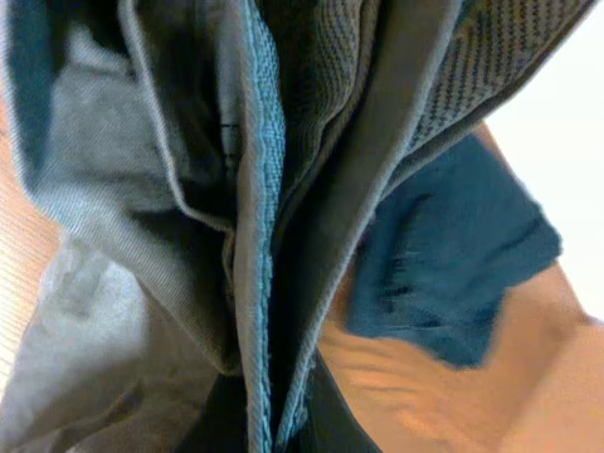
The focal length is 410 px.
How far off is the point at (410, 347) from whoever took this picture? (Unit: centimetres) Digits only.
52.9
How far off is the point at (352, 366) from whoever took this picture? (Unit: centimetres) Digits only.
48.1
How far off is the point at (456, 340) from whoever took this picture? (Unit: centimetres) Digits only.
49.8
How far off is the point at (381, 386) from whoever took this picture? (Unit: centimetres) Digits only.
51.4
